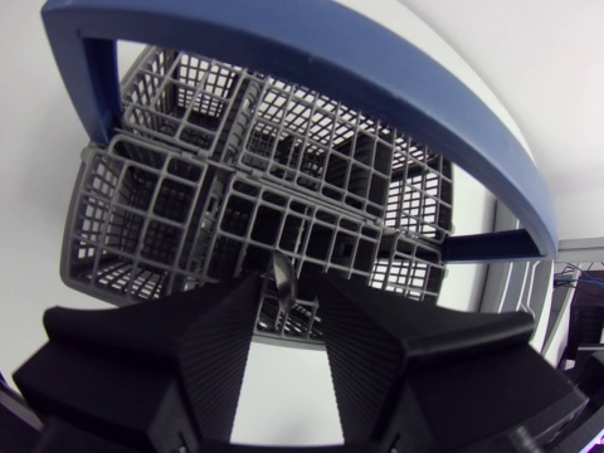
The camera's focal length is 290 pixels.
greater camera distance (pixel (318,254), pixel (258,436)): Pixel (258,436)
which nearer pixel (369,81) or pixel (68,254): Pixel (369,81)
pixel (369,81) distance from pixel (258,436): 32.0 cm
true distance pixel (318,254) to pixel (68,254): 12.9 cm
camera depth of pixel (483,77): 47.4 cm
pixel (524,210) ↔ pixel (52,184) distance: 30.2 cm
